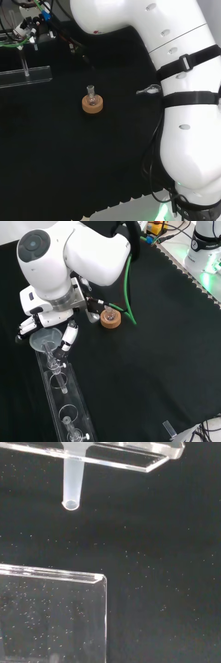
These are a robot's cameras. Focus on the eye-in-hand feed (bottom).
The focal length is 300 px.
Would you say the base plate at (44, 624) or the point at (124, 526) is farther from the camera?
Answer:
point at (124, 526)
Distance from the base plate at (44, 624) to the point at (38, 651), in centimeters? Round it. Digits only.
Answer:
2
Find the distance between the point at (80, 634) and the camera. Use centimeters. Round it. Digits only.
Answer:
26
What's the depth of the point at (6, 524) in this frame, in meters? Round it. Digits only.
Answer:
0.33
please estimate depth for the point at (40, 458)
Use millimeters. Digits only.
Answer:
426
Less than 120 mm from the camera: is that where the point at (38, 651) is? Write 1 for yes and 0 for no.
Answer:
0
